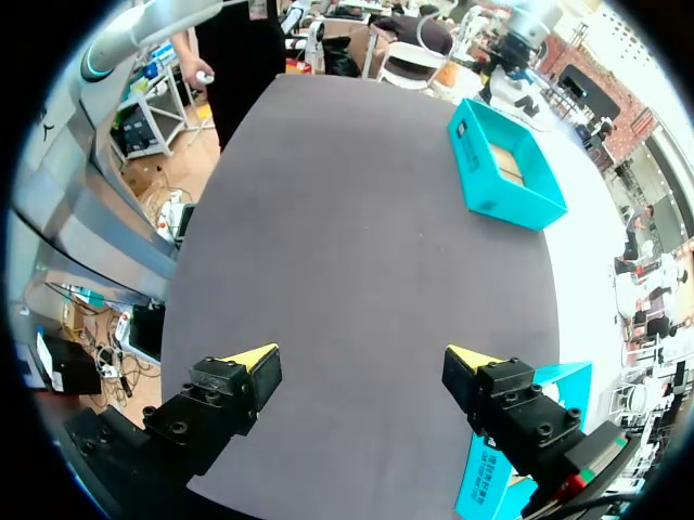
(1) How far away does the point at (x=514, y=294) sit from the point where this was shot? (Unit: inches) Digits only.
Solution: 18.4
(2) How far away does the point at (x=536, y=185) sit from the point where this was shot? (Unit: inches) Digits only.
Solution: 21.9
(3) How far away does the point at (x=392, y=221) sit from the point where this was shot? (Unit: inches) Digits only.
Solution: 18.5
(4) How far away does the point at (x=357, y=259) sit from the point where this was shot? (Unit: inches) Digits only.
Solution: 16.9
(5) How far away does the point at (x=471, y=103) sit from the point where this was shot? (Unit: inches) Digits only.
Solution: 20.9
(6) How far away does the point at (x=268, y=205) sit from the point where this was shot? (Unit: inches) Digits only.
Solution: 17.1
